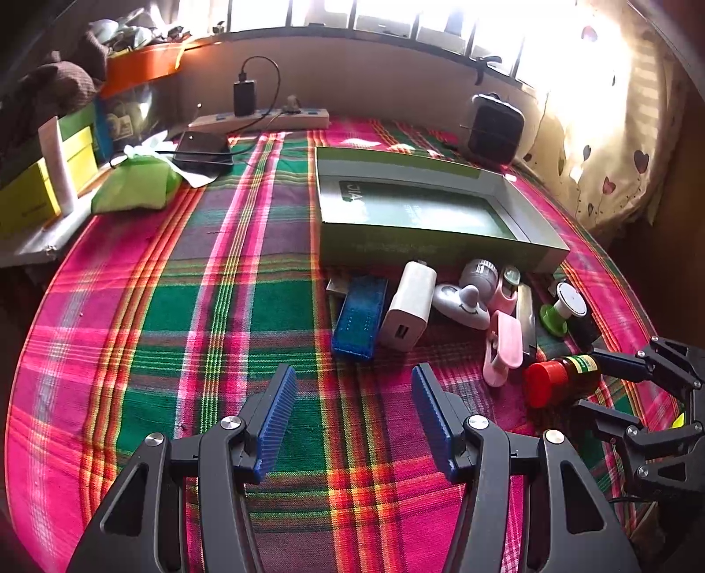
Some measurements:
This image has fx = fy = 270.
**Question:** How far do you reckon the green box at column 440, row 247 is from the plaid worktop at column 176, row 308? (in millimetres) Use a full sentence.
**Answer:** The direct distance between the green box at column 440, row 247 and the plaid worktop at column 176, row 308 works out to 183 millimetres.

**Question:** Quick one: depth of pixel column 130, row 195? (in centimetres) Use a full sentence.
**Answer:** The depth of pixel column 130, row 195 is 18.3 centimetres.

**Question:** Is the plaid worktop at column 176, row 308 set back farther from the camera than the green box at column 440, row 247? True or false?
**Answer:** false

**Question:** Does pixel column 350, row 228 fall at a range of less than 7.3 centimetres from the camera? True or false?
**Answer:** false

